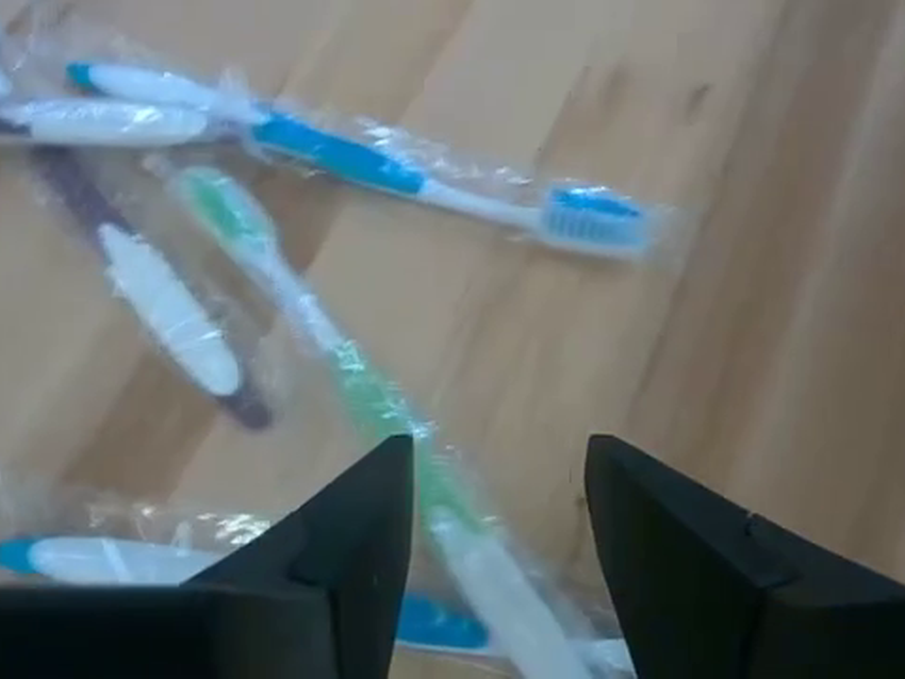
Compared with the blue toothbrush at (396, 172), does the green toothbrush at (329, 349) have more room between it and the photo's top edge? yes
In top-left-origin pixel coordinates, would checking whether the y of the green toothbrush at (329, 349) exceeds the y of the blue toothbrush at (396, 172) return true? yes
